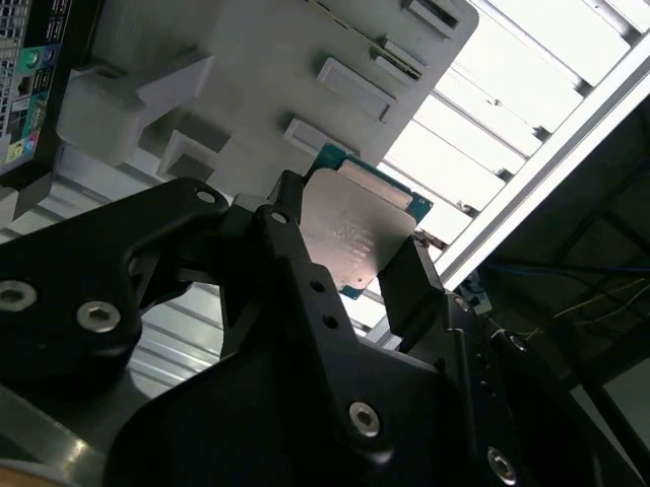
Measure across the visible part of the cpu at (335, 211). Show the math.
Actual size ≈ 4.3 cm
Edges: (303, 187), (394, 254)
Size in pixels = sqrt((394 - 303)^2 + (254 - 187)^2) = 113 px
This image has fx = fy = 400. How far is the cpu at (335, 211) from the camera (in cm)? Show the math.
Depth = focal length * actual size / size in pixels = 400 * 4.3 / 113 = 15.2 cm
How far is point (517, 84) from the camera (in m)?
0.289
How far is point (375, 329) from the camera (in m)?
0.412
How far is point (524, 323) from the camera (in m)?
1.446
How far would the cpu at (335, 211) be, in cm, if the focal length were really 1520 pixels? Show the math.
Depth = focal length * actual size / size in pixels = 1520 * 4.3 / 113 = 57.8 cm
